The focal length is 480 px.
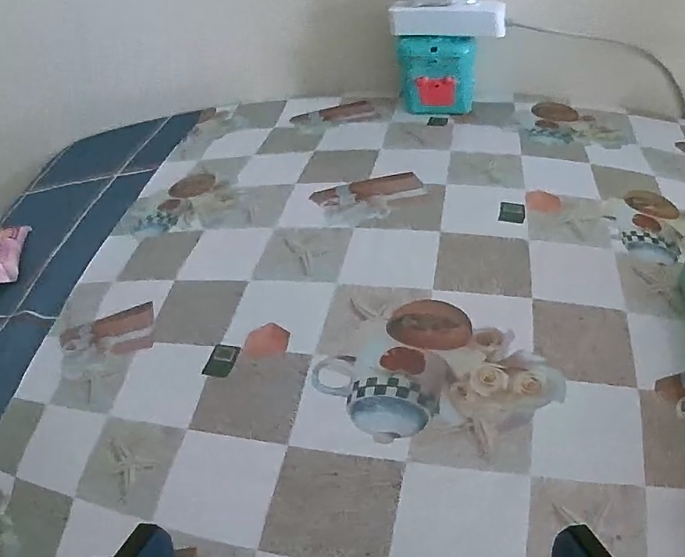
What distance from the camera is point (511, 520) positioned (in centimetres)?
20.0

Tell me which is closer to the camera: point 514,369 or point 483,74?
point 514,369

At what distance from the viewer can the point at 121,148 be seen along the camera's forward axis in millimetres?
597

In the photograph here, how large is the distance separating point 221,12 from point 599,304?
0.53 meters

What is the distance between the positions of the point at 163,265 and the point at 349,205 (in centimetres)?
16.1

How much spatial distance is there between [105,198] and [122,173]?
0.05m

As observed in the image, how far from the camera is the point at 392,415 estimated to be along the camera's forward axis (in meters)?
0.25

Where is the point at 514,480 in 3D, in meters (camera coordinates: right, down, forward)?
(0.087, 0.098, 0.214)

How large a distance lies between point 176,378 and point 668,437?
305mm

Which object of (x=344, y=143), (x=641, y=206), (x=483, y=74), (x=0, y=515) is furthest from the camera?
(x=483, y=74)

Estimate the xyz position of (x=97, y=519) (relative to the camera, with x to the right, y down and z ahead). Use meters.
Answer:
(-0.149, 0.133, 0.232)

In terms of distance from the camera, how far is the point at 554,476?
21.1cm

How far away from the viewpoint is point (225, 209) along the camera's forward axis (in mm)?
424

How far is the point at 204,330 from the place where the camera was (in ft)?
1.06

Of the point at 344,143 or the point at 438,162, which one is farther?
the point at 344,143

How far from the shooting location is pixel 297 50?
545 mm

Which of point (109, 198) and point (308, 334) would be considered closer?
point (308, 334)

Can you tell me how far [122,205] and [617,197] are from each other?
479 mm

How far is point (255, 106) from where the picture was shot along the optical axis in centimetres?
57.5

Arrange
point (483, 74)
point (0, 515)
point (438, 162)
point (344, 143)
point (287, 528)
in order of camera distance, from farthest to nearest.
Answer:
point (483, 74) > point (344, 143) > point (438, 162) > point (0, 515) > point (287, 528)

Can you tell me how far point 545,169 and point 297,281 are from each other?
0.796ft

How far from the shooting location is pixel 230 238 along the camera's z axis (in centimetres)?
39.1

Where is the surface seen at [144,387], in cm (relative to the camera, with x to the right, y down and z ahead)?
(-13.3, 6.7, 29.6)
